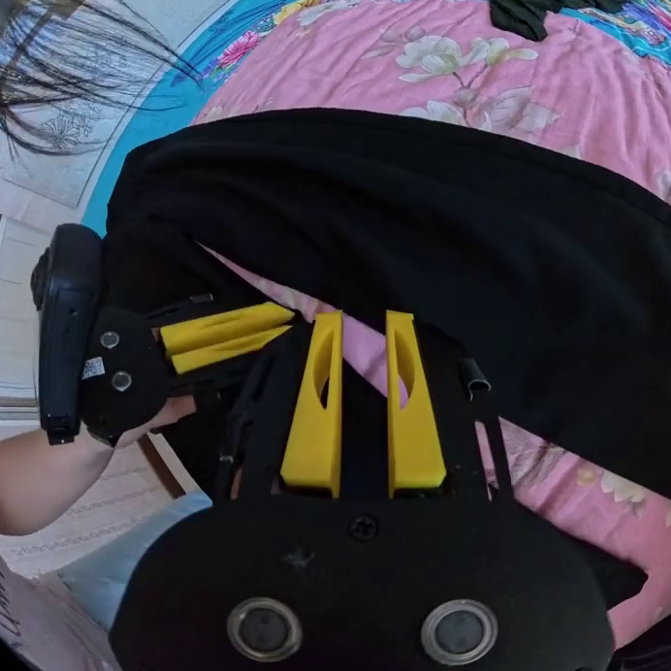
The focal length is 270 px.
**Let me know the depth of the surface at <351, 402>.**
approx. 27.3 centimetres

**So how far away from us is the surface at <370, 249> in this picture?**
approx. 26.6 centimetres

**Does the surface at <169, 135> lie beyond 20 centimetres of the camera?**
yep

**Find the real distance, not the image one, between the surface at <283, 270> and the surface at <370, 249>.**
approx. 10.5 centimetres

